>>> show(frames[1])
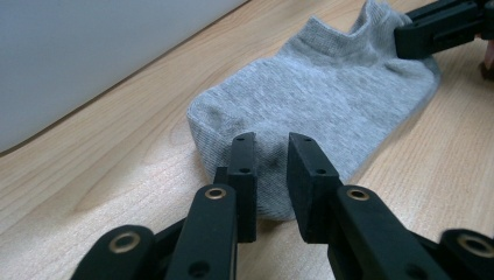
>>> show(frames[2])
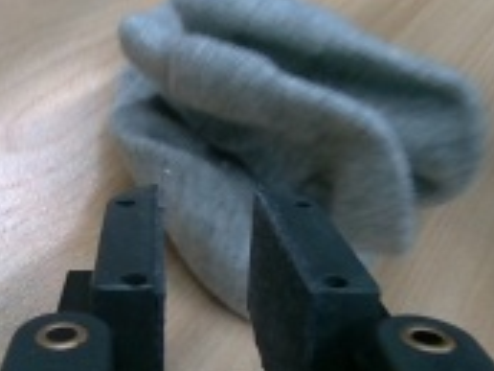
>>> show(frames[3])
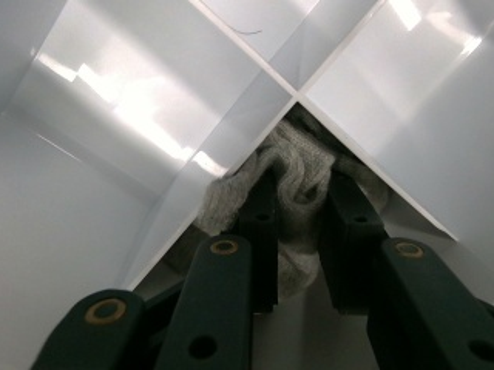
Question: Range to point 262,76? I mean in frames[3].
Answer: 10.9 cm

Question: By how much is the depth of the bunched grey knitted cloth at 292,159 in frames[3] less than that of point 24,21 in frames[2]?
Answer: 7.3 cm

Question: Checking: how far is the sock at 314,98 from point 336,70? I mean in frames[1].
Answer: 3.6 cm

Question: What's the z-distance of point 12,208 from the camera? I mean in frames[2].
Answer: 13.0 cm

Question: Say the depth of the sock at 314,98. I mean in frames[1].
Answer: 12.9 cm

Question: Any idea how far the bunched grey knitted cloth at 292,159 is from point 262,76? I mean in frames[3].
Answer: 3.4 cm

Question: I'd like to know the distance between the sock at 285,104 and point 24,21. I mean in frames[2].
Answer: 9.3 cm

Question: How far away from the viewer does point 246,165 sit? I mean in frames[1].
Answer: 7.3 cm

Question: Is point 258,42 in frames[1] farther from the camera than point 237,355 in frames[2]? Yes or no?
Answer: Yes

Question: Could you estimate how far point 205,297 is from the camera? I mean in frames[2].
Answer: 13.6 cm

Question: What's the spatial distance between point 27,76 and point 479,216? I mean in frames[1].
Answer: 20.4 cm

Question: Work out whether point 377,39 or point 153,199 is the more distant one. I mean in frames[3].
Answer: Point 153,199

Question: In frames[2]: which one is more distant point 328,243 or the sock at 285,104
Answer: The sock at 285,104

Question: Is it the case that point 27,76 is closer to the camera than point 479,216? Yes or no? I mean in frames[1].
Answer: Yes

